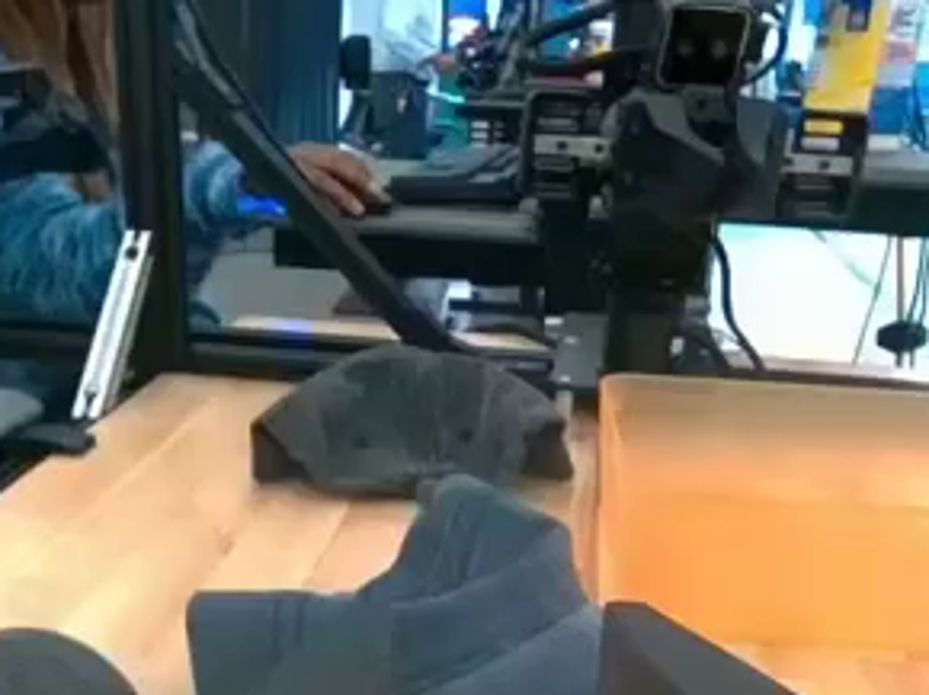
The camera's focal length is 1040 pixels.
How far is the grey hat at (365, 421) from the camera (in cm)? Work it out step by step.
True size ≈ 17.6 cm
Endpoints: (257, 421), (562, 421)
Size in the image = 562 - 257 = 305 px
Distance = focal length × true size / size in the image = 1040 × 17.6 / 305 = 60.0 cm
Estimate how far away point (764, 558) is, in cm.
43.4
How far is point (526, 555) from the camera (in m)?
0.371
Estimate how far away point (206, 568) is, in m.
0.510
